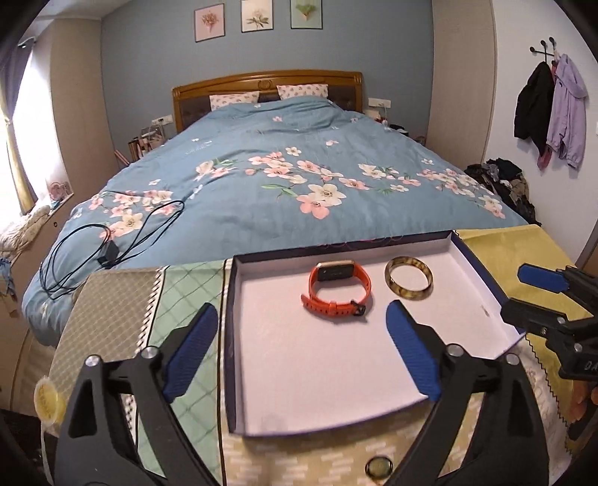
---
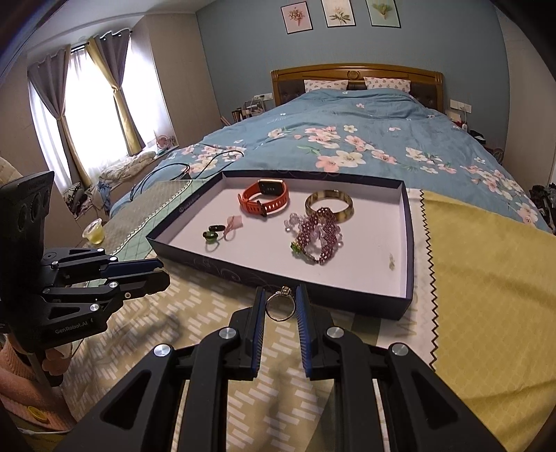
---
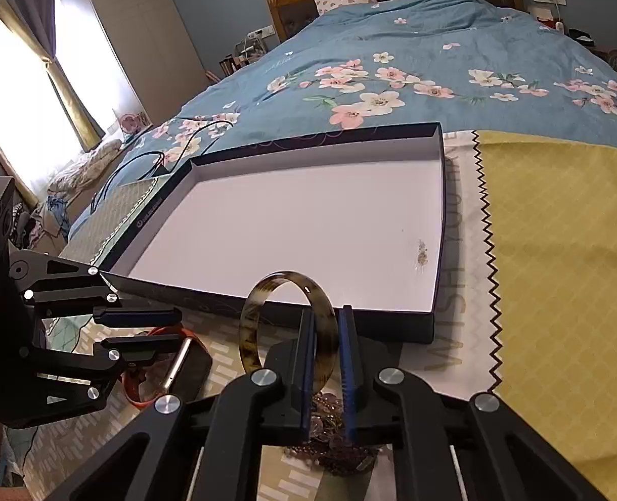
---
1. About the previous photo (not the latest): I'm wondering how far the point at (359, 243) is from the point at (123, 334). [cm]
It comes to 27.5 centimetres.
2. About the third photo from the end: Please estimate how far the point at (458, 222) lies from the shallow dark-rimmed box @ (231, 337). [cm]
Approximately 55.5 centimetres.
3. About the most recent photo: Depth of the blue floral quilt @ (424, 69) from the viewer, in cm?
Maybe 66.1 centimetres.
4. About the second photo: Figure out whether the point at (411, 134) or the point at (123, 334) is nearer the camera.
That's the point at (123, 334).
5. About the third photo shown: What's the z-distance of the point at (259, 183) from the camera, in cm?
About 31.5 centimetres.
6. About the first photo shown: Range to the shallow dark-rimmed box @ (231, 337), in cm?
17.6 centimetres or so.
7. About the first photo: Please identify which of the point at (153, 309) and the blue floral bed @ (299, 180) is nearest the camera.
It looks like the point at (153, 309) is nearer.
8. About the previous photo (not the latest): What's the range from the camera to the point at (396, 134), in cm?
That's 77.4 centimetres.
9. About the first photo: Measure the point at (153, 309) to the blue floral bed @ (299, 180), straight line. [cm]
My estimate is 46.2 centimetres.
